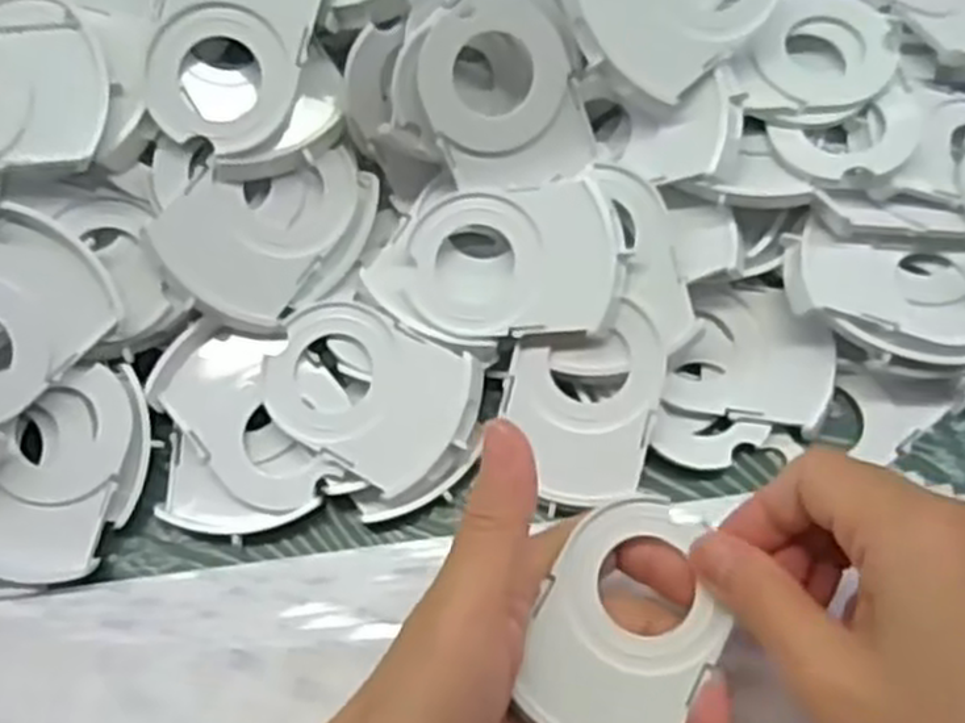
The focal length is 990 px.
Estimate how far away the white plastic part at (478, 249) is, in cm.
36.6
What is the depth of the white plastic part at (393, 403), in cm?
36.3
